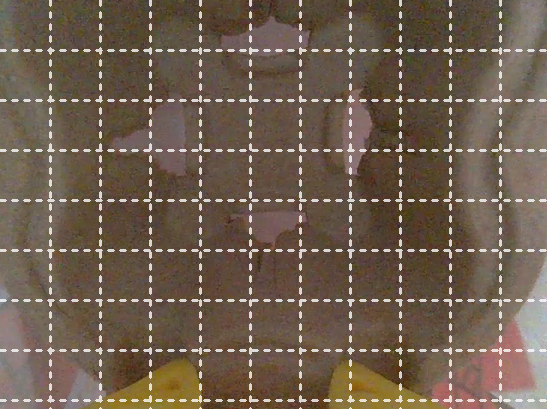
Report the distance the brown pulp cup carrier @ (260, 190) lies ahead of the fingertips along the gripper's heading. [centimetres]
Around 4.2 cm
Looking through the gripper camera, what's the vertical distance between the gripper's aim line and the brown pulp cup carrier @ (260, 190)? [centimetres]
3.0 cm up
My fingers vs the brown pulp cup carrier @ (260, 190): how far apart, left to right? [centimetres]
0.2 cm left
